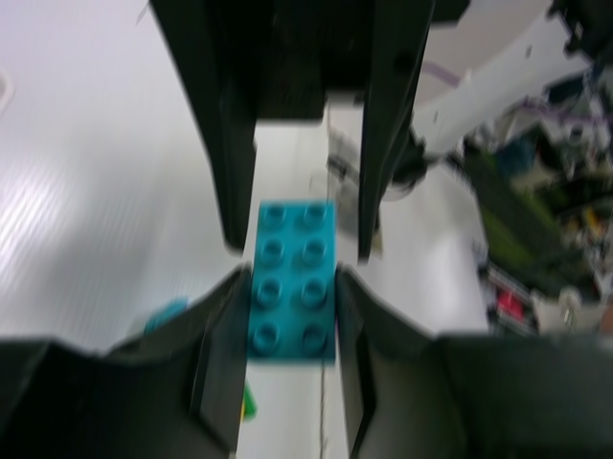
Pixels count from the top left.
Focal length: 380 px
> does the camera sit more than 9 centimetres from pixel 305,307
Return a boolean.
true
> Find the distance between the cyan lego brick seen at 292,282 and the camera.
approx. 14.2 centimetres
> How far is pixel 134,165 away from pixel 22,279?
approx. 14.9 centimetres
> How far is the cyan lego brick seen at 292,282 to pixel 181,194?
approx. 30.0 centimetres
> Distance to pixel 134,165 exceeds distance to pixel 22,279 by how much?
approx. 10.0 centimetres
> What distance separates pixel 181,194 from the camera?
approx. 40.5 centimetres
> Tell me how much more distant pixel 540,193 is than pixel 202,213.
approx. 487.3 centimetres
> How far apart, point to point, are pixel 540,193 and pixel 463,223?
approx. 519.9 centimetres
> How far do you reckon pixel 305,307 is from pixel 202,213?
approx. 30.6 centimetres
